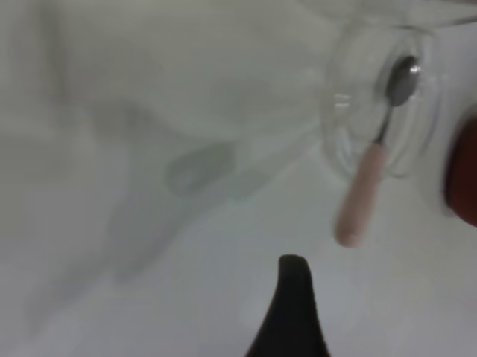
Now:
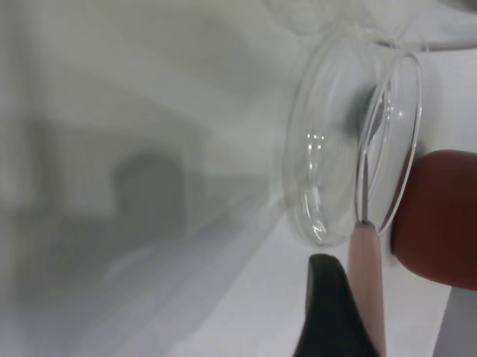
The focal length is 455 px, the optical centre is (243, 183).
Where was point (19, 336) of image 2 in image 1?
[150, 216]
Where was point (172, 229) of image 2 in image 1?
[239, 165]
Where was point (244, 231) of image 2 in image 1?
[293, 172]
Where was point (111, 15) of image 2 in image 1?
[198, 30]
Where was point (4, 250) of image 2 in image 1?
[143, 165]
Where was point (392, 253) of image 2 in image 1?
[448, 205]
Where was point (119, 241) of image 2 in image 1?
[205, 168]
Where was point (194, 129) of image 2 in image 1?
[252, 98]
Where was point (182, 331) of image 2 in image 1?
[248, 237]
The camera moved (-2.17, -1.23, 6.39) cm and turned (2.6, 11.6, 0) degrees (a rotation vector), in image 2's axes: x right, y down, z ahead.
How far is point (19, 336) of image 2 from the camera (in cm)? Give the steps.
In image 1: (150, 216)
Lens distortion: small
Without the rotation = (150, 216) rotated by (-2.6, -11.6, 0) degrees = (48, 240)
Shift in y = 240 - 336 = -96 px
Pixels from centre = 240 - 183 = 57 px
Depth = (focal length · move down - pixels from centre · move ahead) / shift = (455 · (-1.23) - 57 · 6.39) / (-96) = (-559.65 - 364.23) / (-96) = -923.88 / (-96) = 9.6 cm
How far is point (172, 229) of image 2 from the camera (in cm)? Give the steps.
In image 1: (239, 165)
Lens distortion: small
Without the rotation = (239, 165) rotated by (-2.6, -11.6, 0) degrees = (145, 186)
Shift in y = 186 - 229 = -43 px
Pixels from centre = 186 - 183 = 3 px
Depth = (focal length · move down - pixels from centre · move ahead) / shift = (455 · (-1.23) - 3 · 6.39) / (-43) = (-559.65 - 19.17) / (-43) = -578.82 / (-43) = 13.5 cm
